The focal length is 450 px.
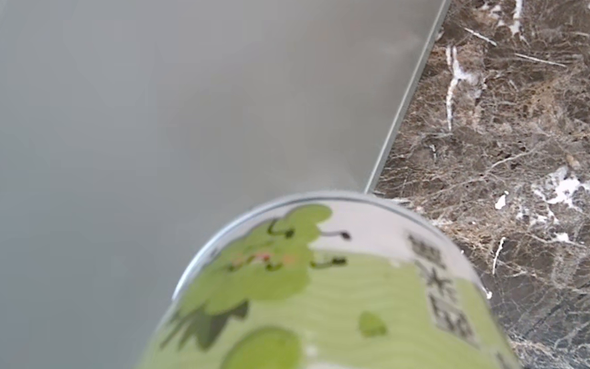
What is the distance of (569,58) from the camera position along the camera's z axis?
0.34 meters

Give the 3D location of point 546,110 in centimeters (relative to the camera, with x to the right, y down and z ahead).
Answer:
(20.2, -5.6, 34.1)

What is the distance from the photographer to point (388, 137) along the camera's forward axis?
371 millimetres

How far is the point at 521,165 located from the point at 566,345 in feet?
0.41

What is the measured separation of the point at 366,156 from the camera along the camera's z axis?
1.123 ft

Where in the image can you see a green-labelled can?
[312,367]

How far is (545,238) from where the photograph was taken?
0.33 m

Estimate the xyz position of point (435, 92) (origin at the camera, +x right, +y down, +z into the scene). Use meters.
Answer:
(0.123, -0.076, 0.376)

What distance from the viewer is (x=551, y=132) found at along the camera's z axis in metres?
0.34

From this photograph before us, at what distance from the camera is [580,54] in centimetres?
33.6

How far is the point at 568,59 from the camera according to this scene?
0.34 m

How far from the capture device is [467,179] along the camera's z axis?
358 mm
